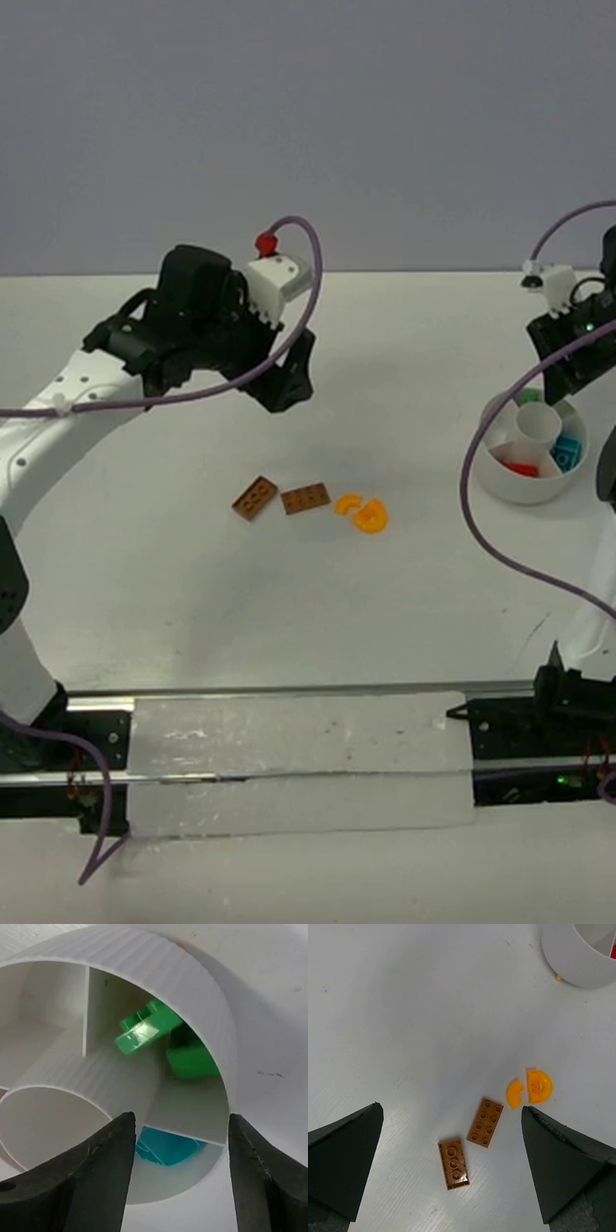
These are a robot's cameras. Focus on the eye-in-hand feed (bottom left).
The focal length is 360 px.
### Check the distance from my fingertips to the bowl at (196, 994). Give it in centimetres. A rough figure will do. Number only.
6

